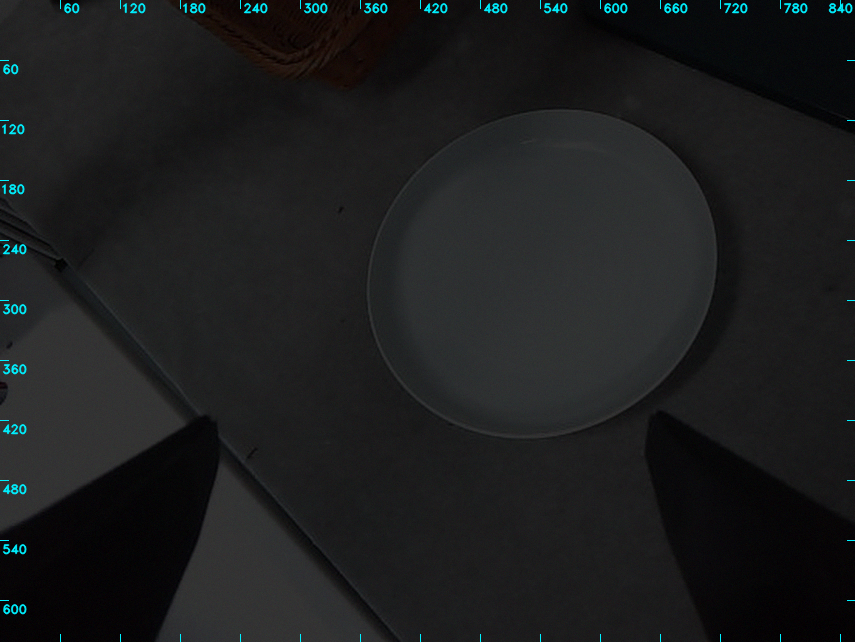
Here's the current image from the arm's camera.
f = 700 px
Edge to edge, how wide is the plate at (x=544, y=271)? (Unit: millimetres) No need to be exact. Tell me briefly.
For the plate at (x=544, y=271), the width is 184 mm.
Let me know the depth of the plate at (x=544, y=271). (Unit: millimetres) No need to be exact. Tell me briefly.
From the lens, the plate at (x=544, y=271) is about 376 mm away.
